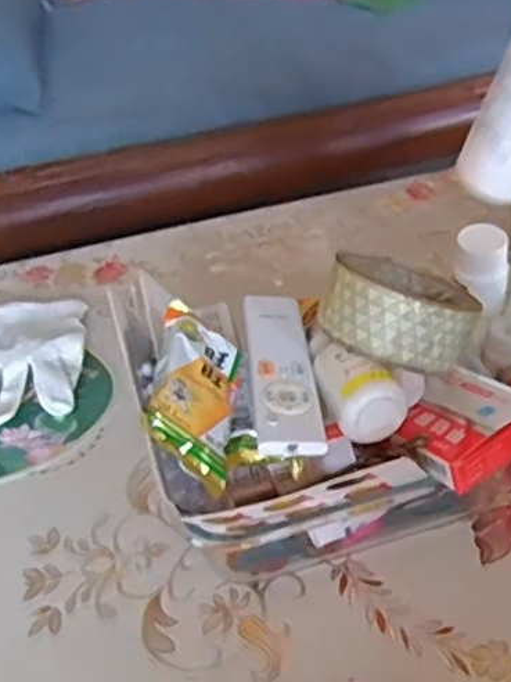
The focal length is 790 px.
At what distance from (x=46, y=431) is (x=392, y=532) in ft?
0.95

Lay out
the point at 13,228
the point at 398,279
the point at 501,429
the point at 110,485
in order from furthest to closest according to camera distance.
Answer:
the point at 13,228 → the point at 110,485 → the point at 398,279 → the point at 501,429

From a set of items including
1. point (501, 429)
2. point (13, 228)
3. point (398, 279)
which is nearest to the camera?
point (501, 429)

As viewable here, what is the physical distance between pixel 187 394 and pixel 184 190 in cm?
117.7

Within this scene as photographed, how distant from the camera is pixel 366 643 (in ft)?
1.43

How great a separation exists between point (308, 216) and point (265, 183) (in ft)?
2.43

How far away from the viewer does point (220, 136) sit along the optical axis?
148.2 cm

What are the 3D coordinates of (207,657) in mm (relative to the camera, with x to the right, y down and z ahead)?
(-29, 186, 448)

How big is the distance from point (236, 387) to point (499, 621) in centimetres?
20.6

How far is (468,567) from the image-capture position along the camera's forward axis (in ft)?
1.52

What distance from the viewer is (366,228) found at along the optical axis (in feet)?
2.60

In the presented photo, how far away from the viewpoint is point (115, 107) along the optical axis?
142.5cm

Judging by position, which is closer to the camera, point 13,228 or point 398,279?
point 398,279

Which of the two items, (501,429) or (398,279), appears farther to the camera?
(398,279)

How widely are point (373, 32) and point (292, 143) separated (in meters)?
0.23

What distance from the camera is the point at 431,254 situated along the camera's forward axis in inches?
29.48

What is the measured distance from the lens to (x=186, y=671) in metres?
0.44

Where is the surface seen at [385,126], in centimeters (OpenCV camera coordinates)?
(23.7, -37.2, 146.2)

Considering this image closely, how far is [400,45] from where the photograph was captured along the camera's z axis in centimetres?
138.2

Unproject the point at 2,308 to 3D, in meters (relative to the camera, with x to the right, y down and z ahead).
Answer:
(-0.223, -0.024, 0.755)

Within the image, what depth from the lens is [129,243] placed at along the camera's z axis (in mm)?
837

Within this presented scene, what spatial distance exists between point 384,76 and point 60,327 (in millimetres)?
900
